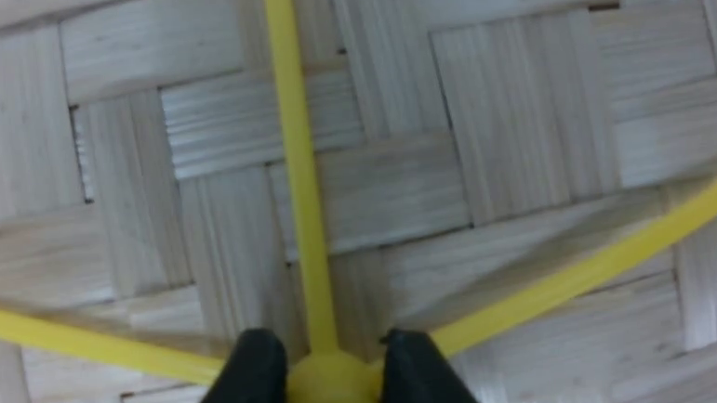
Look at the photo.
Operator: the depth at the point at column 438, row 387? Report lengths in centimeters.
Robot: 9.8 cm
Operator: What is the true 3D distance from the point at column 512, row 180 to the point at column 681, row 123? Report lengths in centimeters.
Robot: 2.7 cm
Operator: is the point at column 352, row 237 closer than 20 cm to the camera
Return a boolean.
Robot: True
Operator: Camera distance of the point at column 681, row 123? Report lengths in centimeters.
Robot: 13.1 cm
